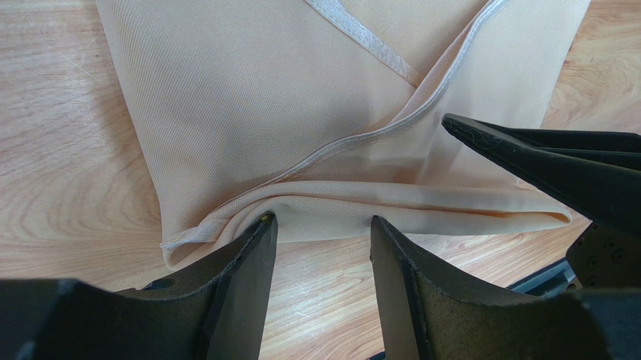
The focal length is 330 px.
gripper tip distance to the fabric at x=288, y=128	2 inches
